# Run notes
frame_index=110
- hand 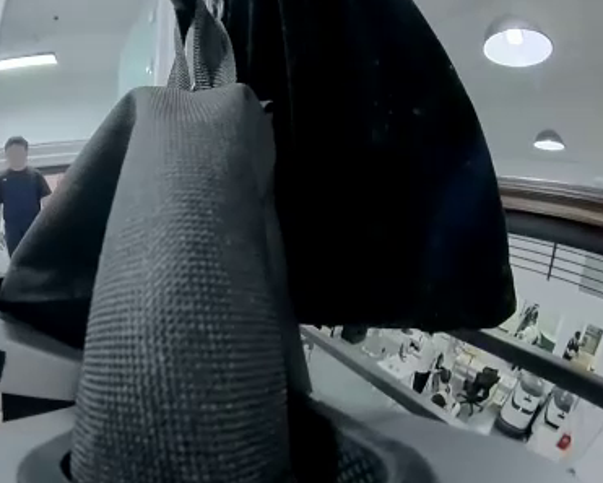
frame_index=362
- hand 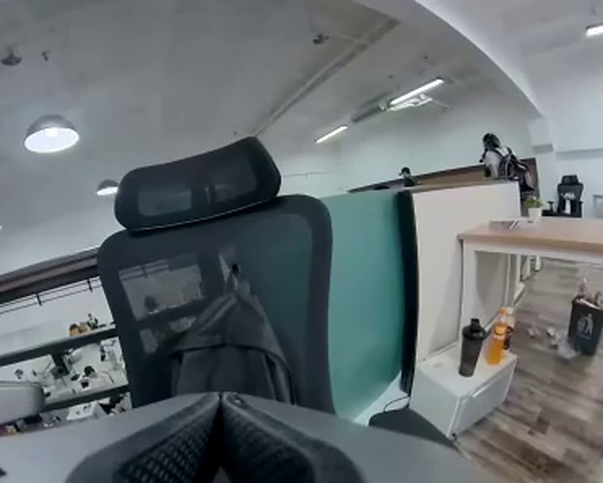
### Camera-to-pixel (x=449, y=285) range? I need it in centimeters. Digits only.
113.2

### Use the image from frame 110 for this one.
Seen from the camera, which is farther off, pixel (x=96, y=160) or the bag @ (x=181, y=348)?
pixel (x=96, y=160)

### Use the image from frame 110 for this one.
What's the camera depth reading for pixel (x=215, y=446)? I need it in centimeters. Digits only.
4.2

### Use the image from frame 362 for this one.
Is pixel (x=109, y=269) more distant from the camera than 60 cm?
no

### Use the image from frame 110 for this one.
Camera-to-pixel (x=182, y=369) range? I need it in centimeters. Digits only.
4.6

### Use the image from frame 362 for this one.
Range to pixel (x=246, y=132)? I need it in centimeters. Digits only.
541.1

